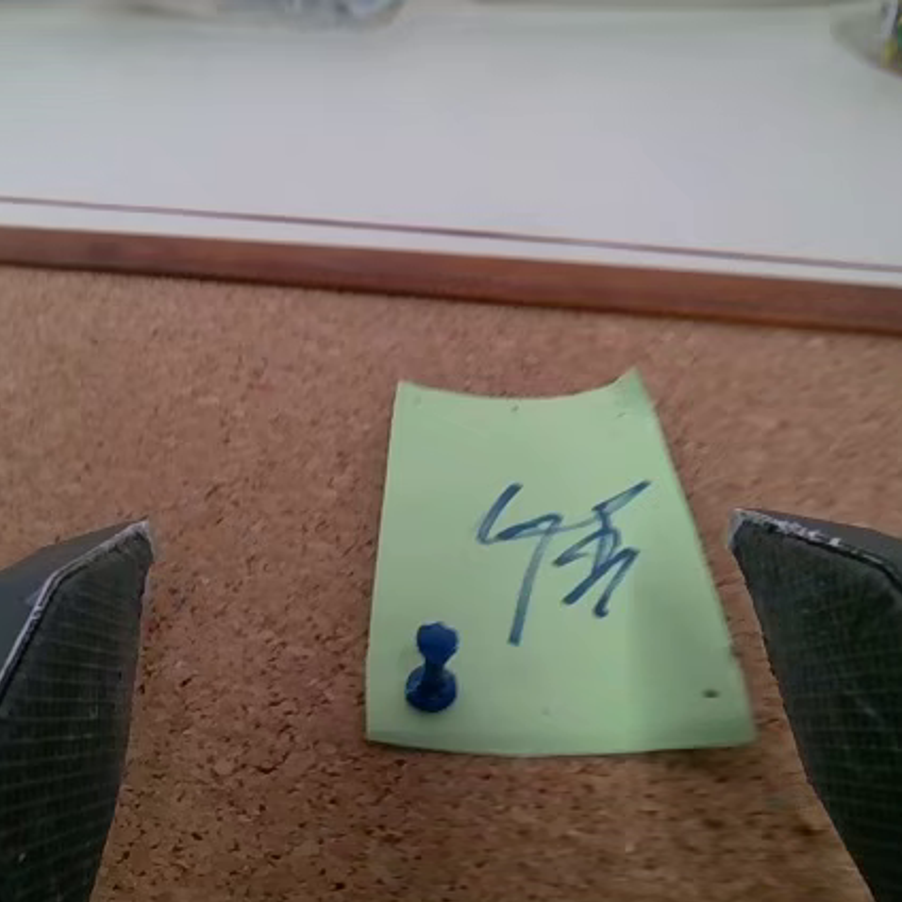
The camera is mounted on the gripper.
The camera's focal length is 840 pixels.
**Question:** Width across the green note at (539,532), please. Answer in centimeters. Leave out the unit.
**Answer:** 5.4

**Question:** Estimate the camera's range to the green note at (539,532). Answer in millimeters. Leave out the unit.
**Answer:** 146

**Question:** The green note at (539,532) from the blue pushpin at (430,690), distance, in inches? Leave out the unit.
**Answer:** 1.5

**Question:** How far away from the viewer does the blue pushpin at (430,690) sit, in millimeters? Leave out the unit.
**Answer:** 123

